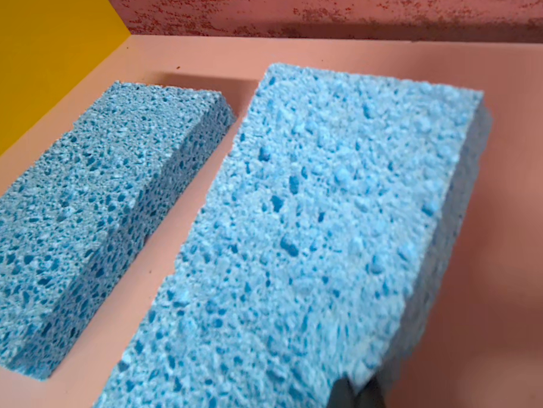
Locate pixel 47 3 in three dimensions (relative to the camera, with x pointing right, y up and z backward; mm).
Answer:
(-130, 113, -262)

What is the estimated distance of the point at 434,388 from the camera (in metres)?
0.10

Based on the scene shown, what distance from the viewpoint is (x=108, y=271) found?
0.538 feet

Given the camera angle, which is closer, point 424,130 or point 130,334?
point 424,130

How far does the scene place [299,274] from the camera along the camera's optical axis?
0.10 metres

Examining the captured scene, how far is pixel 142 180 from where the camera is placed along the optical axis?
0.17 m

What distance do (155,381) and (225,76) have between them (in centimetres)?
15.6

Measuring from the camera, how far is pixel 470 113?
8.9cm

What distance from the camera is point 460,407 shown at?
0.10 m

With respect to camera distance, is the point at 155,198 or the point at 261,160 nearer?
the point at 261,160

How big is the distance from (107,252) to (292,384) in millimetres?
92

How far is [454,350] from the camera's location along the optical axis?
10.4 cm

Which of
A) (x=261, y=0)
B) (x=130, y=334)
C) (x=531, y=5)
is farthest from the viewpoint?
(x=261, y=0)

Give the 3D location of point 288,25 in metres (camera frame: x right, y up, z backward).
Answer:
(0.019, 0.172, -0.408)

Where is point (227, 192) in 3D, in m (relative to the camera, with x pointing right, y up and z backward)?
(-0.012, 0.003, -0.125)

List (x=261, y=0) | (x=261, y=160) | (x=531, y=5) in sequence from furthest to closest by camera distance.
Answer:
(x=261, y=0) → (x=531, y=5) → (x=261, y=160)

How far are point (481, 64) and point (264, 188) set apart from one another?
11.4cm

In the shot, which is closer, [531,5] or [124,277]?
[124,277]

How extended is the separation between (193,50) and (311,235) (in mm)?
191

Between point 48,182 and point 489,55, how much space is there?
0.656ft

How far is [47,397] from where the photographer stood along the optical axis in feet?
0.49

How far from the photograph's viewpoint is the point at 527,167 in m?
0.12

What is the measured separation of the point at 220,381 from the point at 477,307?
2.82 inches
